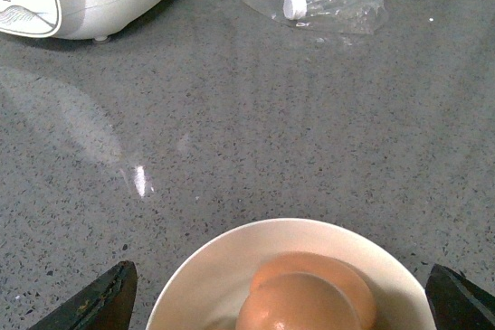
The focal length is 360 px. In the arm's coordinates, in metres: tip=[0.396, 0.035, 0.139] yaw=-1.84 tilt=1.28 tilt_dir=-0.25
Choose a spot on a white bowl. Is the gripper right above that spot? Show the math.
White bowl: pixel (203, 297)
Where the gripper would land: (274, 298)
Error right in the image ≈ -0.031 m
Error up in the image ≈ 0.025 m
Image right, in the arm's axes = (cos(yaw), sin(yaw)) = (cos(-1.84), sin(-1.84)) = (-0.266, -0.964)
Image up, in the arm's axes = (-sin(yaw), cos(yaw)) = (0.964, -0.266)
Move = error right · image right + error up · image up = -0.031 · (-0.266, -0.964) + 0.025 · (0.964, -0.266) = (0.032, 0.023) m
Target = tip + move = (0.396, 0.035) + (0.032, 0.023) = (0.428, 0.058) m
Length of the move = √(0.032² + 0.023²) = 0.039 m
Lined up (within 0.02 m)? 0.039 ≥ 0.02, so no
